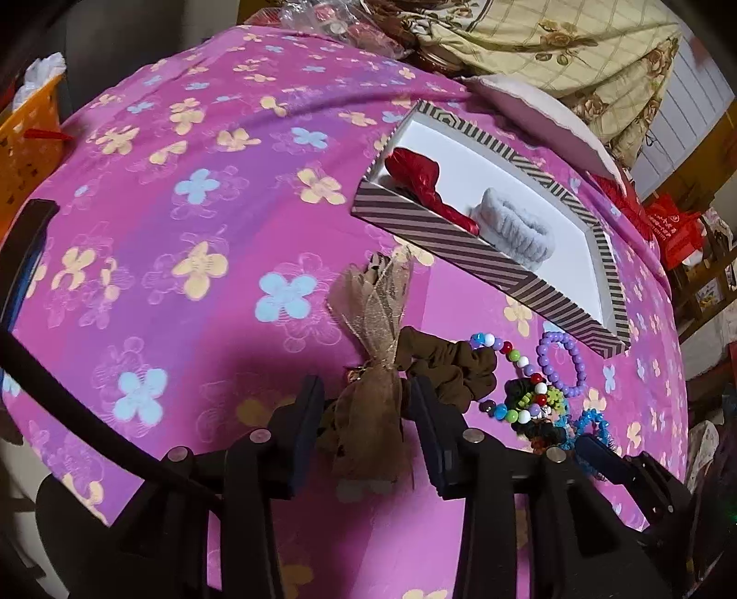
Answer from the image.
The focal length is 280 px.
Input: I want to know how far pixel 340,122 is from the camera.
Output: About 27.6 centimeters.
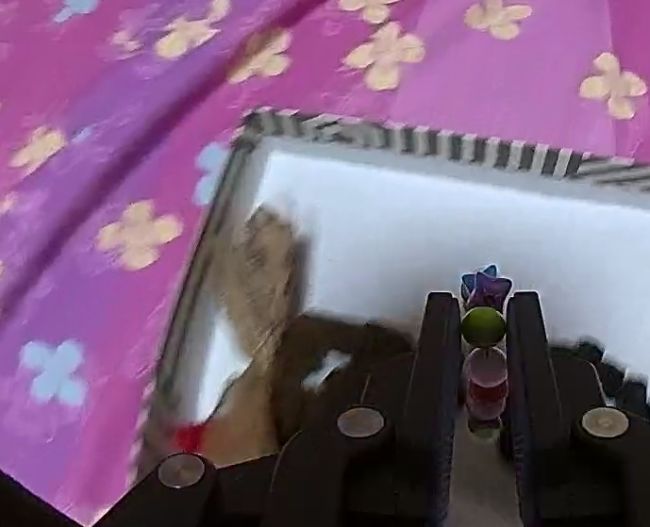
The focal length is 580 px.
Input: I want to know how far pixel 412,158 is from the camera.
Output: About 25.6 centimeters.
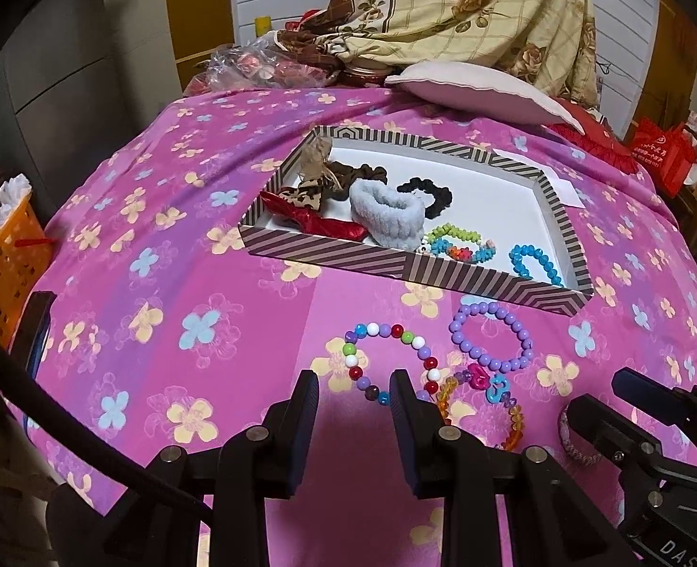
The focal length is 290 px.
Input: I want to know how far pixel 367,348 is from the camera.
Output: About 21.2 centimeters.
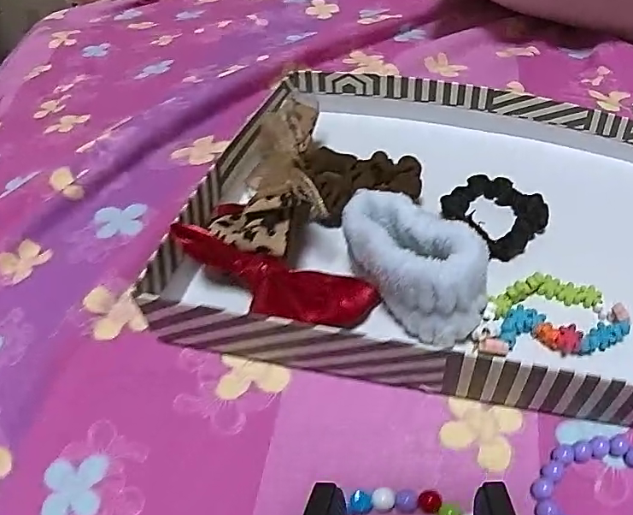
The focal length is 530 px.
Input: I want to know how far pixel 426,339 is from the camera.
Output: About 23.4 centimeters.
